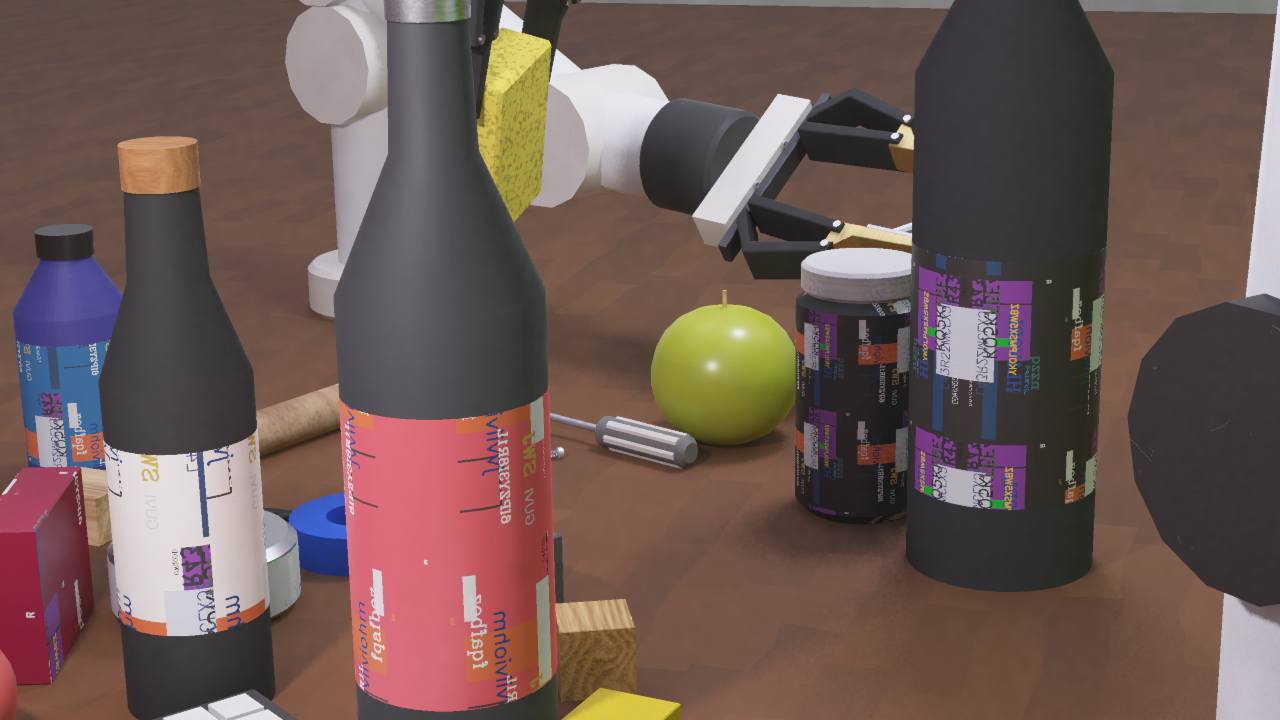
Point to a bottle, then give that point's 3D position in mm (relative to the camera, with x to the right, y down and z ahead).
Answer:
(181,455), at (-176, 37, 801)

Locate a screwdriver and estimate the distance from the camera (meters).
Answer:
(639, 439), 1.140 meters

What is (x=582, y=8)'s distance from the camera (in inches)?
131.73

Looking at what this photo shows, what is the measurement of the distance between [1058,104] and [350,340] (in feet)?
1.13

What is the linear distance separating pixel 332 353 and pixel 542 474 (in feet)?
2.10

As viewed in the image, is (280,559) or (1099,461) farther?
(1099,461)

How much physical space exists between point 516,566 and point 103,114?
1.75 m

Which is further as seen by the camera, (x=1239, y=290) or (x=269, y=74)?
(x=269, y=74)

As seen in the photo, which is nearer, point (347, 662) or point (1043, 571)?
point (347, 662)

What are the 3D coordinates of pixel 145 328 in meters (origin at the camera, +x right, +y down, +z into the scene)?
(-0.189, -0.012, 0.797)

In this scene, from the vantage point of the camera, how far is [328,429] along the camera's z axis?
1192 millimetres

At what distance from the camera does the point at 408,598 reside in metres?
0.74

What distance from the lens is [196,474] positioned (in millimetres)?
805

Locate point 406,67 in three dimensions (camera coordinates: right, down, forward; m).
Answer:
(-0.080, -0.100, 0.712)

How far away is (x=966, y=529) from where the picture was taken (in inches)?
37.50

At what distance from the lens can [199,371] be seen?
0.80 metres

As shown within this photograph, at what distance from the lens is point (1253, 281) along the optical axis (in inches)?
24.31

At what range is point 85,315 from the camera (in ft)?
3.55

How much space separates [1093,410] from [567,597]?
0.26 m
